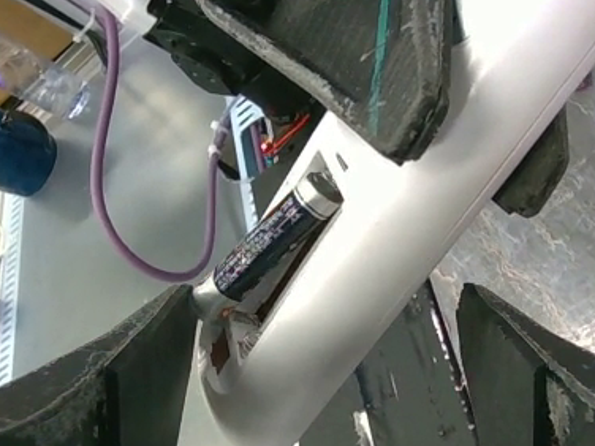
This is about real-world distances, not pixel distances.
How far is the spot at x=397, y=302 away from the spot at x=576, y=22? 57 millimeters
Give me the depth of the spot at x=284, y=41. 133 millimeters
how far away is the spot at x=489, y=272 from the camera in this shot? 348 millimeters
